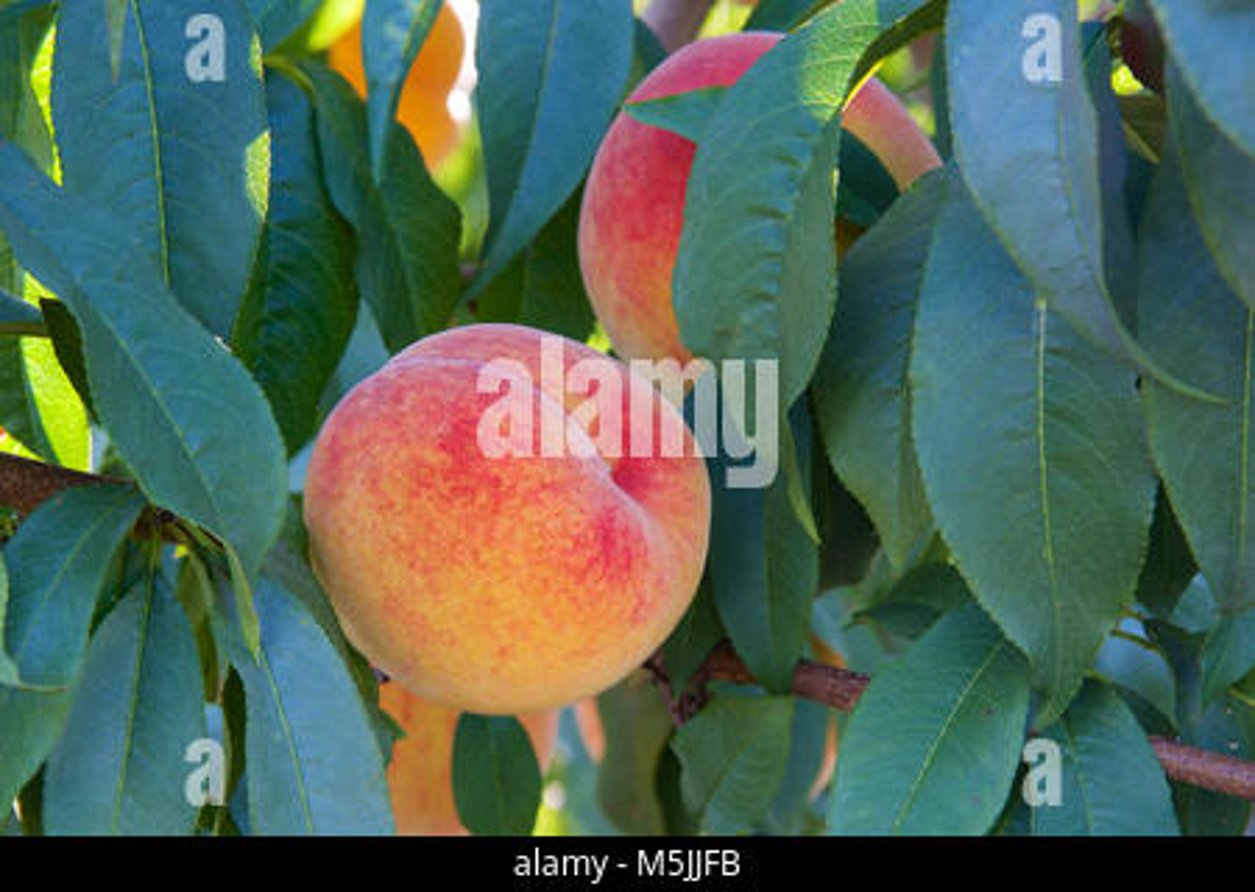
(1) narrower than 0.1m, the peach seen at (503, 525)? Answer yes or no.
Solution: yes
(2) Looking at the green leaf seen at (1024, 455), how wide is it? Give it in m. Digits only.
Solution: 0.038
